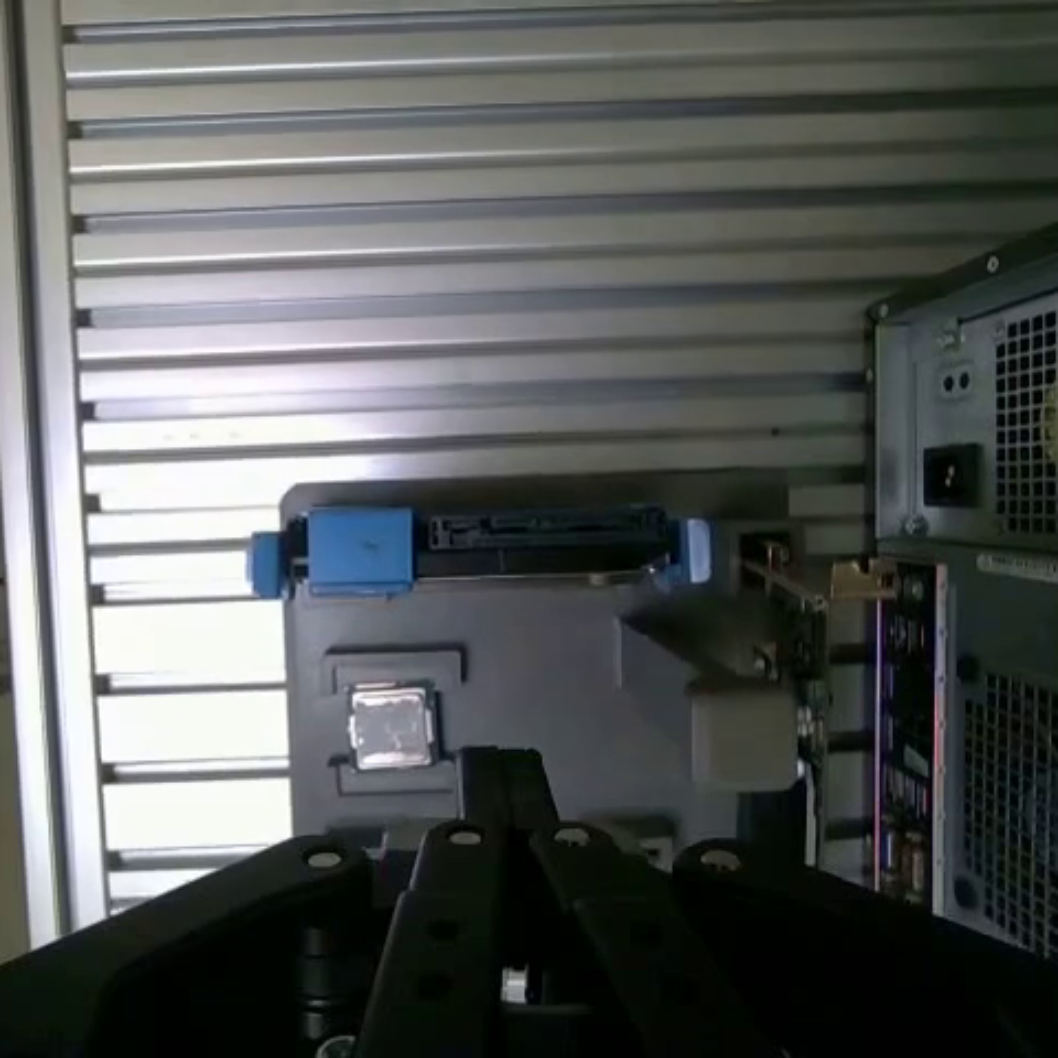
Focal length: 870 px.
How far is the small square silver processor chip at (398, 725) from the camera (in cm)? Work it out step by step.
Real size ≈ 3.5 cm
Opposite edges: (348, 729), (432, 723)
Apparent size = √((432 - 348)² + (729 - 723)²) = 84 px
Distance = focal length × real size / apparent size = 870 × 3.5 / 84 = 36.2 cm
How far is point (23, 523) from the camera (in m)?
0.373
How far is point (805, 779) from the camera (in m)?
0.301
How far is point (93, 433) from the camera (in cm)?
37.4
